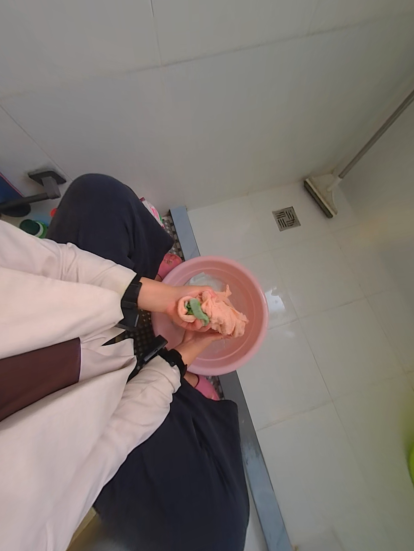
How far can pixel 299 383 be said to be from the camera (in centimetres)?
67.7

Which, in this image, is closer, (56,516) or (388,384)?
(56,516)

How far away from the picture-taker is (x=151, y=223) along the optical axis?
0.49m

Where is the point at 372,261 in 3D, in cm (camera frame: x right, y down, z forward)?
(68.6, -5.6, 76.1)

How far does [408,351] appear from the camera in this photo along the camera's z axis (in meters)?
0.68

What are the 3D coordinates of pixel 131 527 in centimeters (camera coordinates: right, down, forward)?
(-11.2, 37.3, 26.4)

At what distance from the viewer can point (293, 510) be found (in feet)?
2.06

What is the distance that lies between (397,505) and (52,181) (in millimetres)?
1433

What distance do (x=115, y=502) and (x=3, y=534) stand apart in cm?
23.9

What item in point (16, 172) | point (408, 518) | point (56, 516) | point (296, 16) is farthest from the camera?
point (408, 518)

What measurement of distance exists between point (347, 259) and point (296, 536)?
3.233 feet

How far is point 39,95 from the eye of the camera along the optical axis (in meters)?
0.33

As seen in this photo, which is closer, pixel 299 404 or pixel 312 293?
pixel 299 404

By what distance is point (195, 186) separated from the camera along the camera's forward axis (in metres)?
0.70

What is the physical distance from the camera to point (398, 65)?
1.574ft

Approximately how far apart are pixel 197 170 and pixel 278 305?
2.035 feet

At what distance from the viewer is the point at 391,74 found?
49.6cm

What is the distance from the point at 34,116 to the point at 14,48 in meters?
0.12

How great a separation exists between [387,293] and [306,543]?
2.847 feet

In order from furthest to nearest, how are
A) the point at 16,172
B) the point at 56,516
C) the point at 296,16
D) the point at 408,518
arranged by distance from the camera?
the point at 408,518
the point at 16,172
the point at 296,16
the point at 56,516

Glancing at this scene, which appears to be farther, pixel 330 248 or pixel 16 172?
pixel 330 248

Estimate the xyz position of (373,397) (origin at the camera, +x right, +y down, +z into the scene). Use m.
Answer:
(0.666, 0.490, 0.729)

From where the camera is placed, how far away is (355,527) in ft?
1.88
